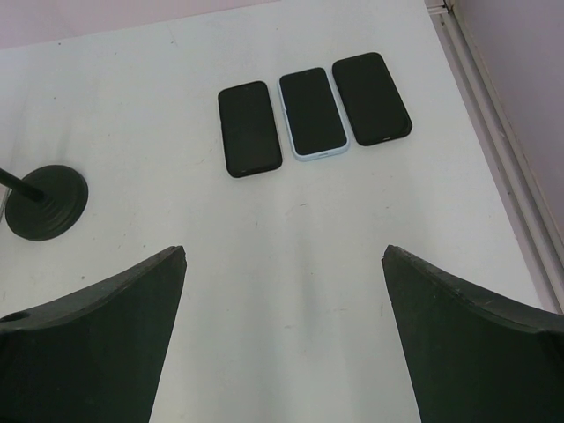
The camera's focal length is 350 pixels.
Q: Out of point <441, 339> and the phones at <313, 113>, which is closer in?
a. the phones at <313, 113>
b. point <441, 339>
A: b
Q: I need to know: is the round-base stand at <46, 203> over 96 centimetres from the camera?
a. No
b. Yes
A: a
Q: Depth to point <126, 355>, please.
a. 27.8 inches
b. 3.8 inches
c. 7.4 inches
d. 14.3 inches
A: b
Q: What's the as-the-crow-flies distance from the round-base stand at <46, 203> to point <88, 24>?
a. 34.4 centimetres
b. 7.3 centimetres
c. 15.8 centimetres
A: a
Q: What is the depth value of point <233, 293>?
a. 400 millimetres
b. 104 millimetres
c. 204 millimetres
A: a
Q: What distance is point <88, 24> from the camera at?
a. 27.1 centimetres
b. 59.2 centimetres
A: b
